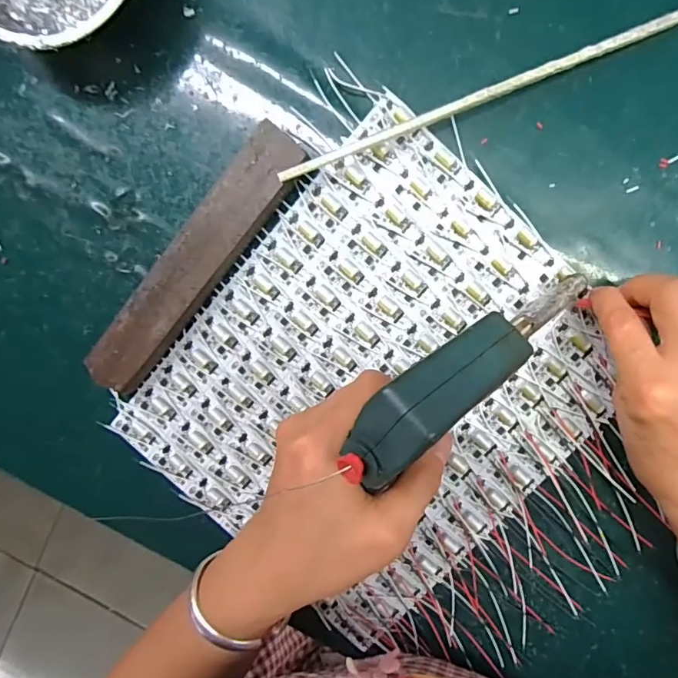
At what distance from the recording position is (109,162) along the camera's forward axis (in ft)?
1.135

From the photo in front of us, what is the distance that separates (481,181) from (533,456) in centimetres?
18.1

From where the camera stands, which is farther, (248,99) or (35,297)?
(35,297)

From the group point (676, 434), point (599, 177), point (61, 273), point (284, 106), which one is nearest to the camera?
point (676, 434)

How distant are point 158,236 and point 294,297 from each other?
0.331ft

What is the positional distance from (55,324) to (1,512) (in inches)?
46.00

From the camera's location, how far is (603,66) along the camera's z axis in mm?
275

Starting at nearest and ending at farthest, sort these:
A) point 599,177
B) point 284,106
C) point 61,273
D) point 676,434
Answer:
point 676,434, point 599,177, point 284,106, point 61,273

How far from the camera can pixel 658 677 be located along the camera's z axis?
0.952 ft

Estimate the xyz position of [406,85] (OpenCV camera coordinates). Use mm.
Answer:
(43, -154, 300)

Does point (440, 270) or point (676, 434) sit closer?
point (676, 434)

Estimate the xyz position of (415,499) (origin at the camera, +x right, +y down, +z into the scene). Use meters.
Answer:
(0.036, 0.075, 0.215)

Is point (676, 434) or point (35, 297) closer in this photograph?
point (676, 434)

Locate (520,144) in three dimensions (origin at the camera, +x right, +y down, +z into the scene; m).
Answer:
(0.113, -0.119, 0.291)

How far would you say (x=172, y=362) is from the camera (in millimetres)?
348

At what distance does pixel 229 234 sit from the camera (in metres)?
0.316

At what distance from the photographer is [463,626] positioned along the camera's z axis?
0.315m

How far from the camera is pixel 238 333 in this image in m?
0.334

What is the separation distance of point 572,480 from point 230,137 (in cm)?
31.7

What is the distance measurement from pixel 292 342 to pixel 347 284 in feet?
0.174

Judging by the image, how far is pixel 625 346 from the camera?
229mm

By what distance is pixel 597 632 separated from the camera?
0.986 ft
